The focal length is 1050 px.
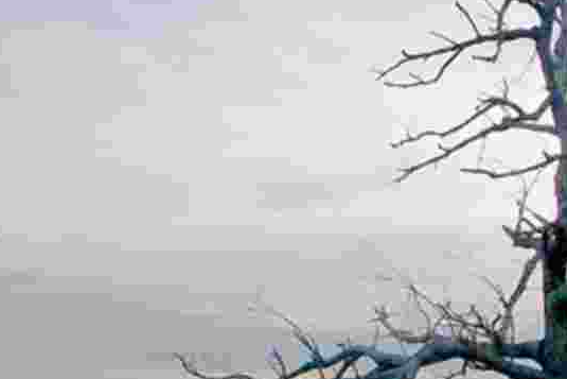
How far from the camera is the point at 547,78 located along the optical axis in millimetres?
14341

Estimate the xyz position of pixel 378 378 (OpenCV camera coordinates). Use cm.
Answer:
(115, 229, 1263)

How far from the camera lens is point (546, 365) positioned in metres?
13.9

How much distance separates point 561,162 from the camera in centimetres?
1454

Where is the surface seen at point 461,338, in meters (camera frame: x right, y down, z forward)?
(2.30, 1.92, 13.39)

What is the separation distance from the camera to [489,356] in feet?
44.2

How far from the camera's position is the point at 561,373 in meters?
13.7

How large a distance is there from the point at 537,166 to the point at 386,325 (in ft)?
10.3

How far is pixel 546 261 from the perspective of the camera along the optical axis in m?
14.3

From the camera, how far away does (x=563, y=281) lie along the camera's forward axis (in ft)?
47.1

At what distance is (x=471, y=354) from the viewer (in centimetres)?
1336

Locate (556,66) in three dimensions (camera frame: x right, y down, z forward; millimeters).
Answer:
(3838, -1735, 14584)

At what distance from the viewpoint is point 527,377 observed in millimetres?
13554
